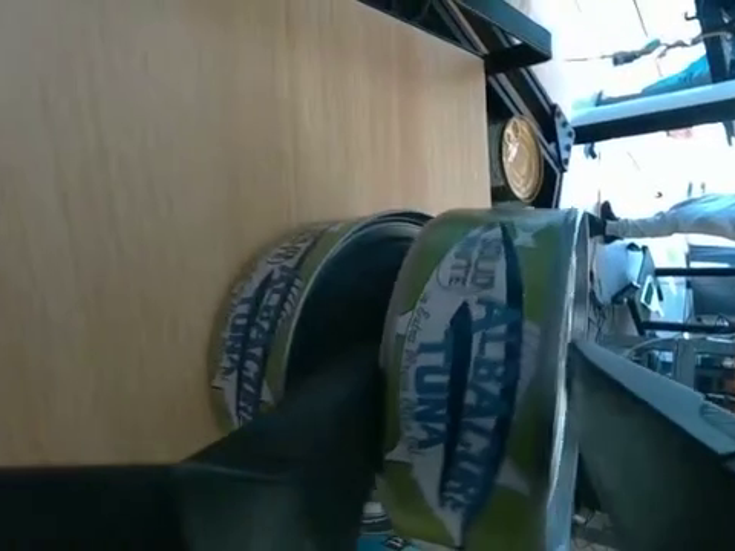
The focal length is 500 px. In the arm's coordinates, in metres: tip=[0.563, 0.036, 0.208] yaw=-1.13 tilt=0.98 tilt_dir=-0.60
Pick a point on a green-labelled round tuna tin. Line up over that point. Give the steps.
Green-labelled round tuna tin: at (478, 375)
Going straight down, the gripper lands at: (306, 347)
Offset right in the picture ≈ -0.019 m (measured parallel to the ground, though from here the point appears right of the landing spot)
Offset up in the picture ≈ -0.001 m
Picture right, in the arm's axes = (cos(yaw), sin(yaw)) = (cos(-1.13), sin(-1.13)) = (0.427, -0.904)
Picture up, in the arm's axes = (-sin(yaw), cos(yaw)) = (0.904, 0.427)
Move = offset right * picture right + offset up * picture up = -0.019 * (0.427, -0.904) + (-0.001) * (0.904, 0.427) = (-0.009, 0.017) m
Target = tip + move = (0.563, 0.036) + (-0.009, 0.017) = (0.554, 0.053) m
Length of the move = sqrt((-0.009)^2 + 0.017^2) = 0.019 m
Already lined up (within 0.02 m)? 0.019 < 0.02, so yes
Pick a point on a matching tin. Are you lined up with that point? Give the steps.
Matching tin: at (279, 329)
Going straight down, the gripper lands at: (306, 347)
Offset right in the picture ≈ -0.029 m
Offset up in the picture ≈ 0.006 m
Picture right, in the arm's axes = (cos(yaw), sin(yaw)) = (cos(-1.13), sin(-1.13)) = (0.427, -0.904)
Picture up, in the arm's axes = (-sin(yaw), cos(yaw)) = (0.904, 0.427)
Move = offset right * picture right + offset up * picture up = -0.029 * (0.427, -0.904) + 0.006 * (0.904, 0.427) = (-0.007, 0.029) m
Target = tip + move = (0.563, 0.036) + (-0.007, 0.029) = (0.556, 0.065) m
Length of the move = sqrt((-0.007)^2 + 0.029^2) = 0.030 m
Lined up (within 0.02 m)? 0.030 >= 0.02, so no
